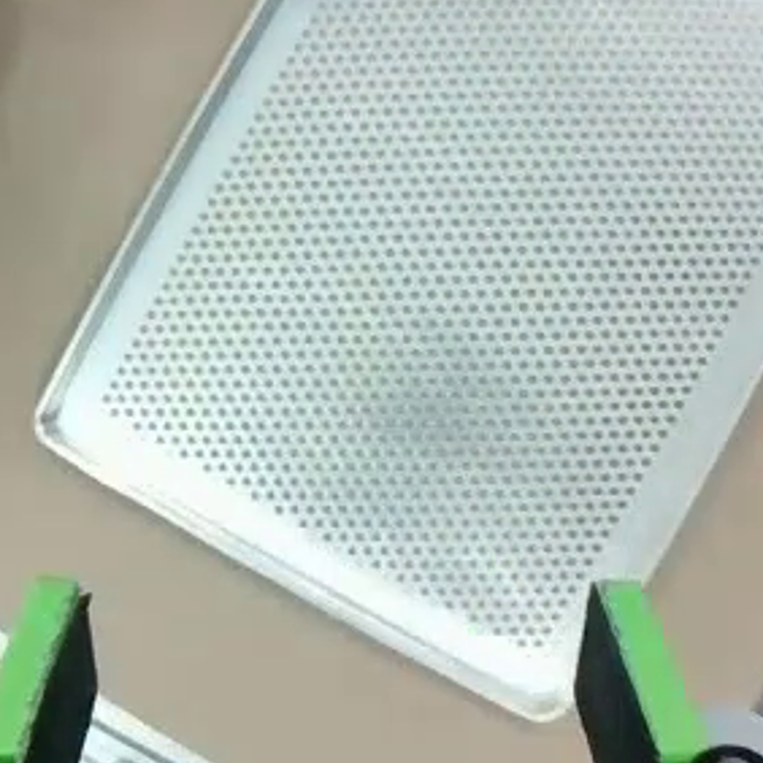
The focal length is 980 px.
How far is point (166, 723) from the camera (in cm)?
48.8
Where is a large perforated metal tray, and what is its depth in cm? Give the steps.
Location: (426, 339)
Edge pixels: (214, 85), (753, 386)
Size in pixels = √((753 − 214)² + (386 − 85)²) = 617 px
Actual size ≈ 30.9 cm
Depth = focal length × actual size / size in pixels = 980 × 30.9 / 617 = 49.1 cm
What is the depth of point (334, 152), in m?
0.479
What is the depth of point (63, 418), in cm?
49.1
